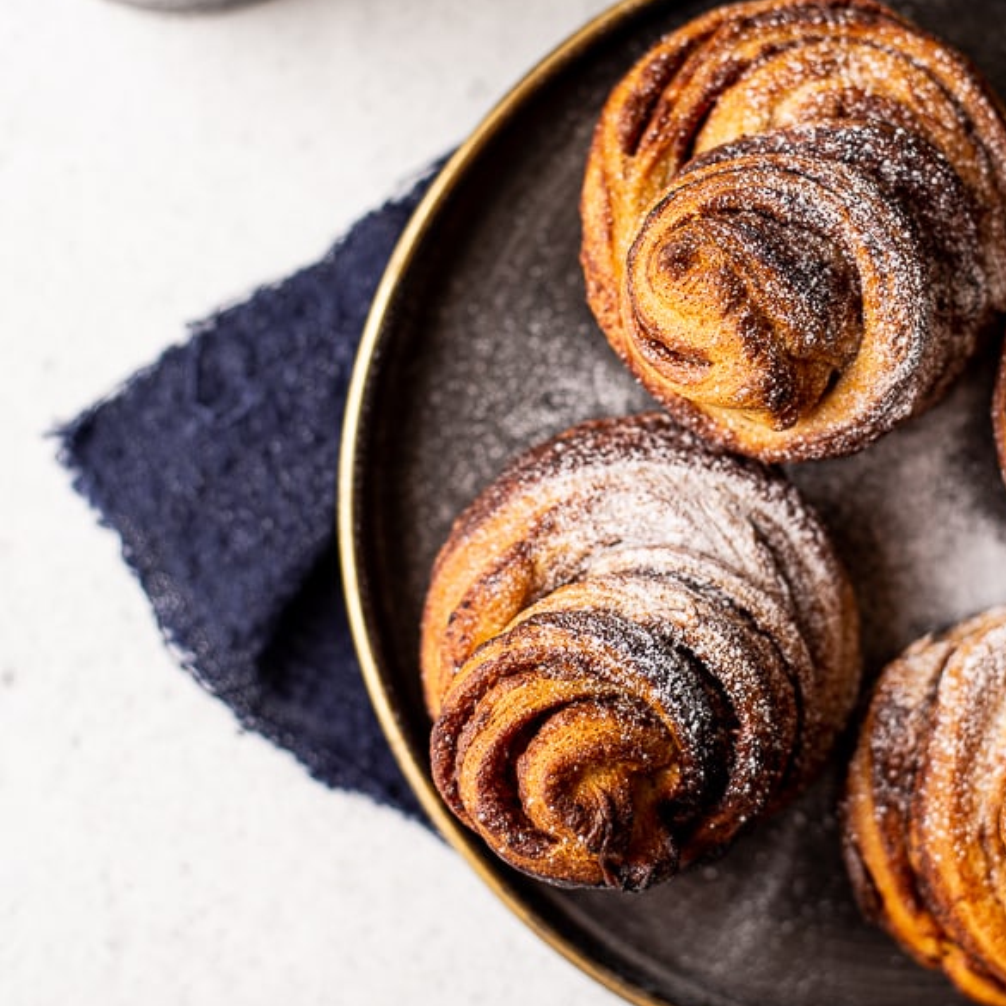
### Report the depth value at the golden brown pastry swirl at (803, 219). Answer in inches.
around 16.6 inches

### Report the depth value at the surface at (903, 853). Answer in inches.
around 17.8 inches

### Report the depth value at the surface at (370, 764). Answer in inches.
around 19.0 inches

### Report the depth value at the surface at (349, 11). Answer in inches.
around 19.3 inches

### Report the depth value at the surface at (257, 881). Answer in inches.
around 19.3 inches

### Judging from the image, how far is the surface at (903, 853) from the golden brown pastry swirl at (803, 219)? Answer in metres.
around 0.112 metres

